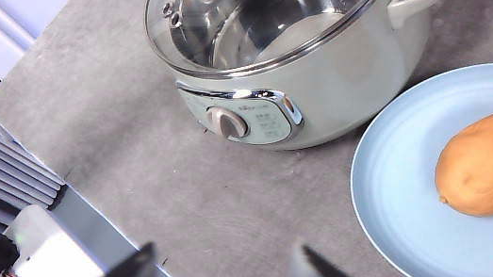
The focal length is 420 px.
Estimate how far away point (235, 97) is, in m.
0.344
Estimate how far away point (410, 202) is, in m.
0.351
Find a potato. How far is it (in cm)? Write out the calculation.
Pixel: (478, 163)
Opposite edges: (477, 122), (477, 215)
Size in pixels = 215 - 122 = 93 px
True size ~ 6.7 cm
Depth = focal length * true size / size in pixels = 420 * 6.7 / 93 = 30.3 cm
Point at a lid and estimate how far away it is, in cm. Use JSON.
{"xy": [221, 21], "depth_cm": 45.9}
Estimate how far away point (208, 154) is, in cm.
48.1
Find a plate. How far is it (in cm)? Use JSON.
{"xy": [461, 256], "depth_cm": 31.7}
